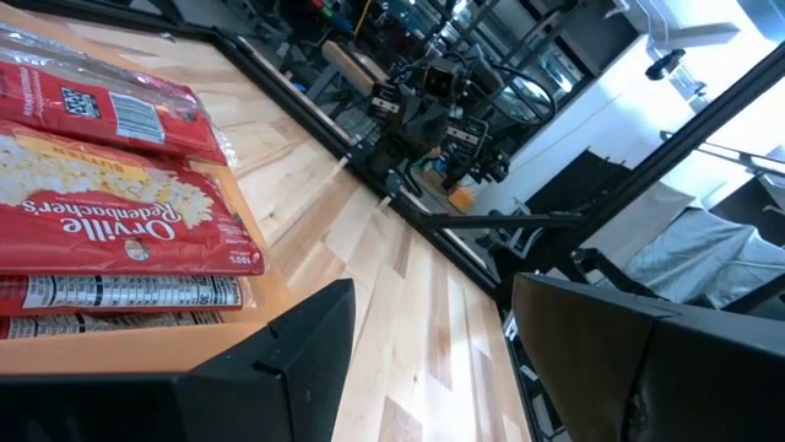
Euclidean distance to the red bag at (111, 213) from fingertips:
20.3 centimeters
